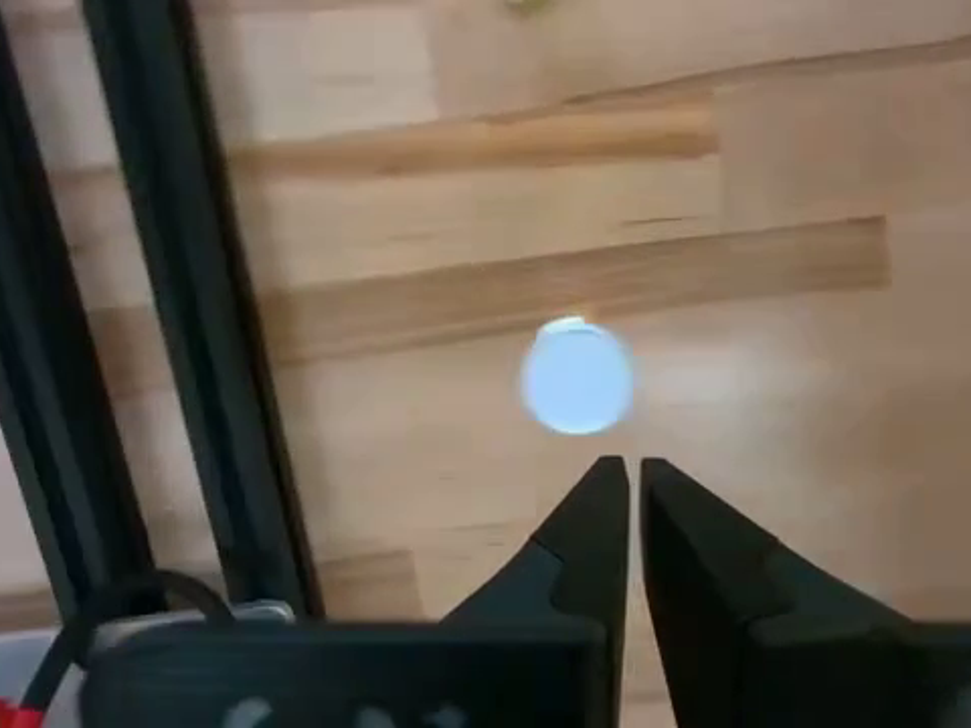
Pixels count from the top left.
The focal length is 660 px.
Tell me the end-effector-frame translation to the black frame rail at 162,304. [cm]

Left by 12.8 centimetres, up by 0.9 centimetres, forward by 8.4 centimetres.

